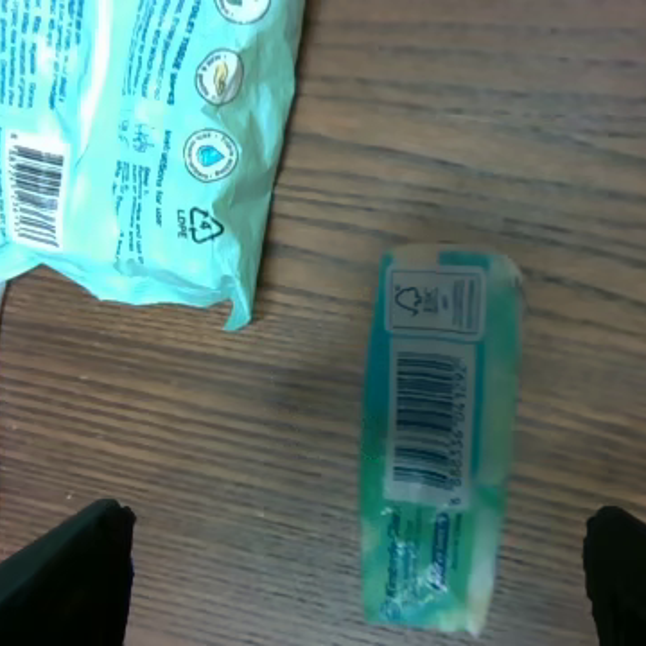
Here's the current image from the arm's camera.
After img = np.fliplr(img), which side of the barcode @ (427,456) is the soft green plastic snack packet @ (140,87) on, left or right?
right
Suppose the barcode moved straight down the image without any sideways drift. Would it end up in the left half of the frame?
no
